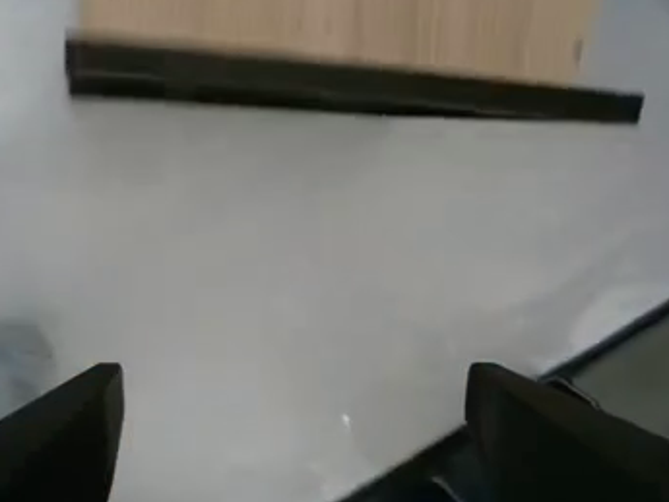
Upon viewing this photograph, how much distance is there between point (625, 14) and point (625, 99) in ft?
0.866

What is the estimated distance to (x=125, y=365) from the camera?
1.203 ft

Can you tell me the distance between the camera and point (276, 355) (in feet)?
1.334

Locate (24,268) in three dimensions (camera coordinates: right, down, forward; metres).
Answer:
(-0.175, 0.009, 0.331)

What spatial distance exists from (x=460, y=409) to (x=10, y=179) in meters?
0.348

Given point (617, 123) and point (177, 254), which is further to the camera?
point (177, 254)

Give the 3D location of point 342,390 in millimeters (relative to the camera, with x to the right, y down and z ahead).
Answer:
(4, 96, 433)

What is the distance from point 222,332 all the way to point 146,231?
0.081 meters

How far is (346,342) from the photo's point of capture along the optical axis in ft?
1.395

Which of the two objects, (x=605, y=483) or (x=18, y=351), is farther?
(x=18, y=351)

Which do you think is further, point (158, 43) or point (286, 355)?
point (286, 355)

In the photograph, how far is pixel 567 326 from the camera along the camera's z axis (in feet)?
1.646

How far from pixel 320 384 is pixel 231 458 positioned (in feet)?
0.255

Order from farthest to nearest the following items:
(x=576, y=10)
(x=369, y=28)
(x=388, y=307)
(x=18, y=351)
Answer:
(x=388, y=307)
(x=18, y=351)
(x=576, y=10)
(x=369, y=28)

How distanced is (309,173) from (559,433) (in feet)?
1.033

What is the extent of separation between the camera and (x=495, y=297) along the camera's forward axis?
0.467 meters

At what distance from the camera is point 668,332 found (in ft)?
1.776

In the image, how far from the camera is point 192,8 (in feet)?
0.648

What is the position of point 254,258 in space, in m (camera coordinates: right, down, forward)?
(-0.050, 0.005, 0.386)

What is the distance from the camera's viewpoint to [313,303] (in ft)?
1.341

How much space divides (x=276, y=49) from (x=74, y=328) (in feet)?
0.729

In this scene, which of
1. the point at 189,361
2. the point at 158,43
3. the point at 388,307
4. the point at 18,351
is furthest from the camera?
the point at 388,307

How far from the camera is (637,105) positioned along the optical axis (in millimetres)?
236
